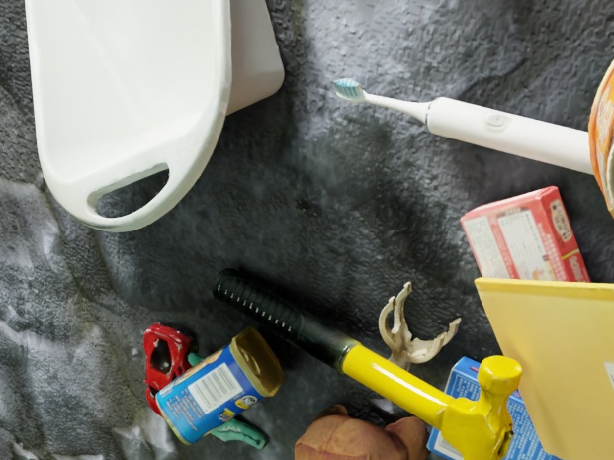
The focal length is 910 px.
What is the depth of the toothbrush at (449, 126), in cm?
62.9
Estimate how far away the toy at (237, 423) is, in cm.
85.2
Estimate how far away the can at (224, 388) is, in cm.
76.9
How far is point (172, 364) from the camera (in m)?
0.853
